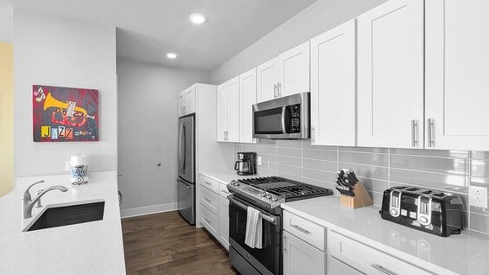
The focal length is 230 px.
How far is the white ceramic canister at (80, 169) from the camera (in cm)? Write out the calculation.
Edge pixels: (79, 154), (79, 184)
Physical size ≈ 29.6 cm
Size in the image = 184 − 154 = 30 px
Depth = focal length × physical size / size in the image = 230 × 29.6 / 30 = 226.9 cm
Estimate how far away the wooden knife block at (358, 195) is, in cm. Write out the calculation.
Edge pixels: (341, 205), (365, 188)
Physical size ≈ 22.7 cm
Size in the image = √((365 − 341)² + (205 − 188)²) = 29 px
Depth = focal length × physical size / size in the image = 230 × 22.7 / 29 = 180.0 cm
